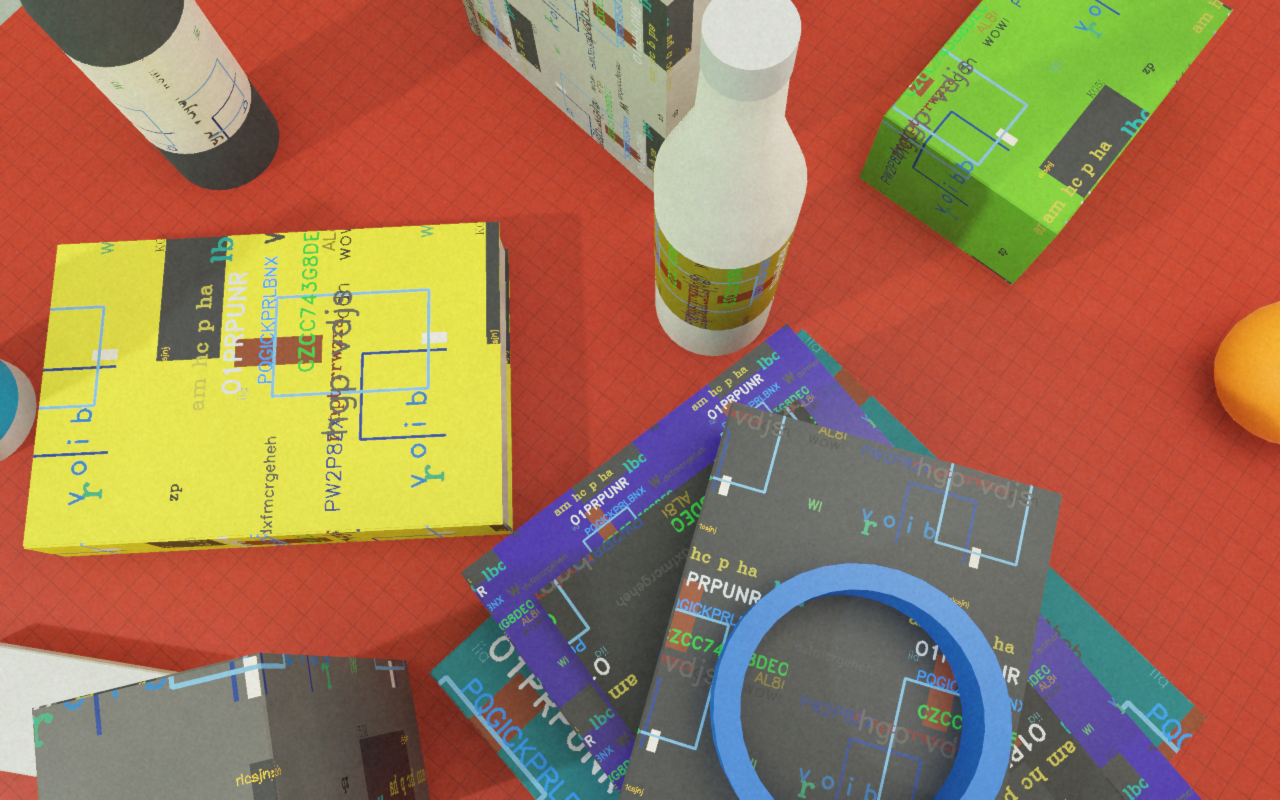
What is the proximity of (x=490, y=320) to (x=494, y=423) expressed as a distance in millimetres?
52

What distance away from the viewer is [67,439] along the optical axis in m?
0.47

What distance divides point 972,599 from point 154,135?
0.43 m

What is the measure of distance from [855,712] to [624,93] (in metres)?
0.30

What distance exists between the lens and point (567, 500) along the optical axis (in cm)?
39.6

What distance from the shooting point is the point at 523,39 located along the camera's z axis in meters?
0.52

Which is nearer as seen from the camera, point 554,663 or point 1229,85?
point 554,663

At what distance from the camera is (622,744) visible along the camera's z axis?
37.2 cm

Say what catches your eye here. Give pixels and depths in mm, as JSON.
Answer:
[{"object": "bottle", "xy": [729, 181], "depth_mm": 356}, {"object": "box", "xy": [1030, 116], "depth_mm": 477}]

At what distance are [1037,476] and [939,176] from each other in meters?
0.16

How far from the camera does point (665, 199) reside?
0.38 m

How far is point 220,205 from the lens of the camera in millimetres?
544

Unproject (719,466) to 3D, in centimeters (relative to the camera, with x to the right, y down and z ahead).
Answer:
(2.8, 2.4, 35.7)

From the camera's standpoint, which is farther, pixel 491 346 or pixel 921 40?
pixel 921 40

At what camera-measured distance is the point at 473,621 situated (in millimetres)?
483

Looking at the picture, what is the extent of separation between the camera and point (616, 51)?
0.44 m

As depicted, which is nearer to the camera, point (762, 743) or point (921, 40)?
point (762, 743)

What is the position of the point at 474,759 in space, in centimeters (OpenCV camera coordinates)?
(-7.7, 16.8, 46.6)
